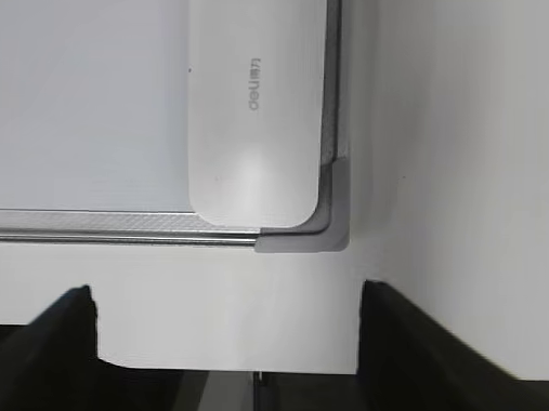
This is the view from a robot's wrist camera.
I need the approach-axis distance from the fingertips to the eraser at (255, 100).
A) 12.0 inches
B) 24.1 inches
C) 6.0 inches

C

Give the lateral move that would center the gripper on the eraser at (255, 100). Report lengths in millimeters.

17 millimeters right.

